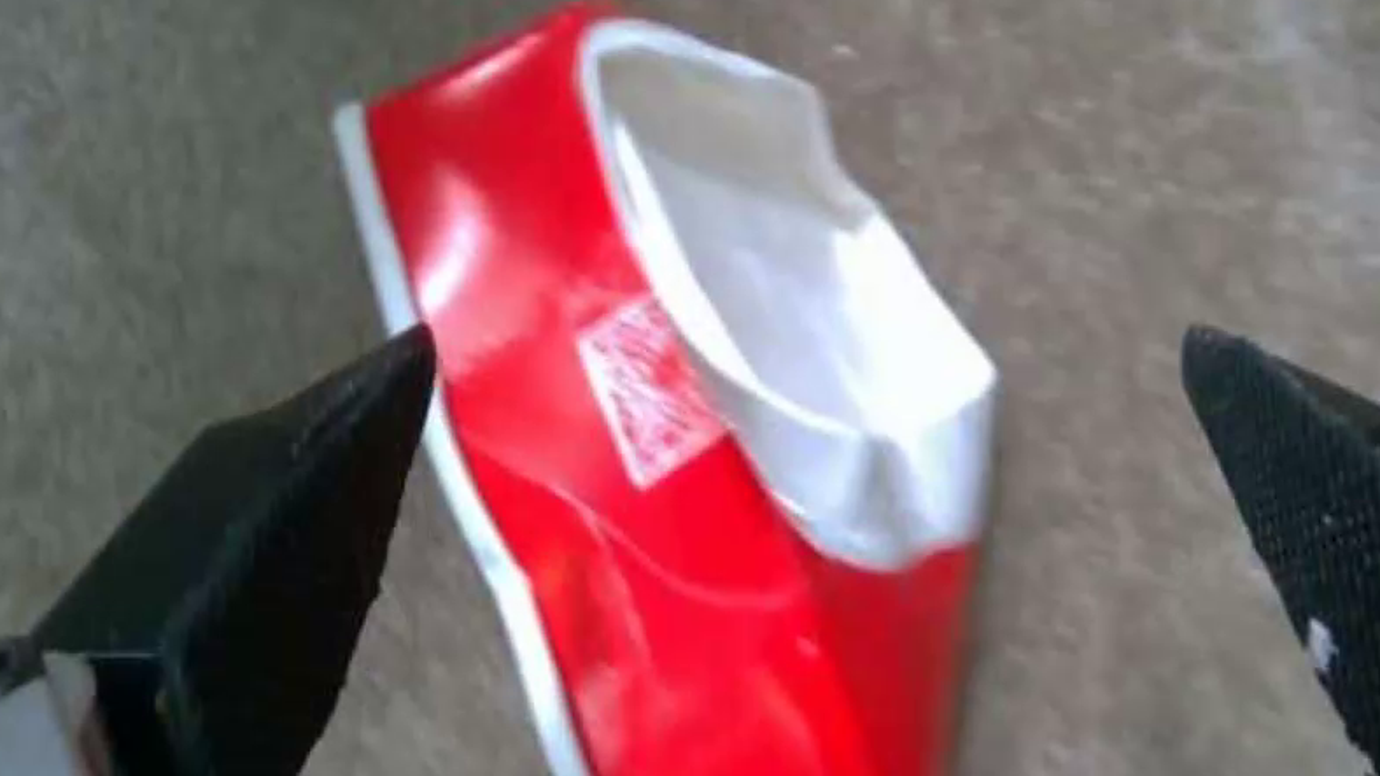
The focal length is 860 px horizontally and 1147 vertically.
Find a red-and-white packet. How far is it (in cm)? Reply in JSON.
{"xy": [710, 426], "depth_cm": 17.0}
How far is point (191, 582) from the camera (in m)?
0.07
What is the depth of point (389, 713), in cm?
16.8
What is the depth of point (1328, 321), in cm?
20.7
